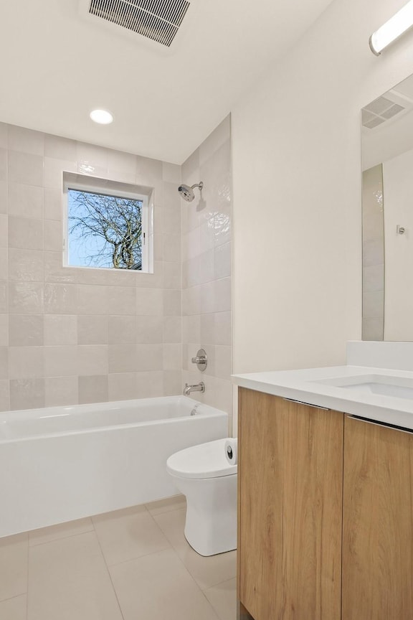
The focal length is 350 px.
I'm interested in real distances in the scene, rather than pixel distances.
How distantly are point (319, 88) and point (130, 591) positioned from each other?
7.77ft

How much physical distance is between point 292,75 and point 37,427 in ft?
8.85

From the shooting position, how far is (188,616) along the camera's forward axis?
1247mm

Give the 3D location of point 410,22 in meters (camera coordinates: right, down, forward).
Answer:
(0.71, -0.99, 1.25)

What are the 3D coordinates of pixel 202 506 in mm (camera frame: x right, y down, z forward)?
(-18, 927, 1609)

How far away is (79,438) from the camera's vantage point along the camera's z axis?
1.99m

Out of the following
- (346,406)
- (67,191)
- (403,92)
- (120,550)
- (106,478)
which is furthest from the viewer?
(67,191)

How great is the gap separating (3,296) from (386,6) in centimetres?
262

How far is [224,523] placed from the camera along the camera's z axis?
165cm

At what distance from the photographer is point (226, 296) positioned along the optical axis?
2.42 metres

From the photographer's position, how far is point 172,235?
3.12 meters

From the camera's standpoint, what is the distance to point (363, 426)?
2.42ft

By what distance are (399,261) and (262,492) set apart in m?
0.95

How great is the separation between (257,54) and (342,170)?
3.07ft

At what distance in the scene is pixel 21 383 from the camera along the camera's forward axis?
8.18ft

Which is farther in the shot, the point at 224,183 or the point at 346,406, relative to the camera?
the point at 224,183

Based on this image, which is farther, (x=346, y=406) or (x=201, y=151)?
(x=201, y=151)

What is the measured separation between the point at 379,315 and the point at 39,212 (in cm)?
242

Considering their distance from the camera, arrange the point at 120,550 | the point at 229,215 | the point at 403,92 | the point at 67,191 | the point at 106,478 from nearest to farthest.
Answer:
the point at 403,92, the point at 120,550, the point at 106,478, the point at 229,215, the point at 67,191

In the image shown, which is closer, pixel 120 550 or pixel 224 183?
pixel 120 550

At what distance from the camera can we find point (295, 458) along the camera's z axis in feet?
3.03

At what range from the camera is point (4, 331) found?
2.47 m

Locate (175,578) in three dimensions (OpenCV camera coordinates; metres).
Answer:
(-0.13, 1.15, 1.45)
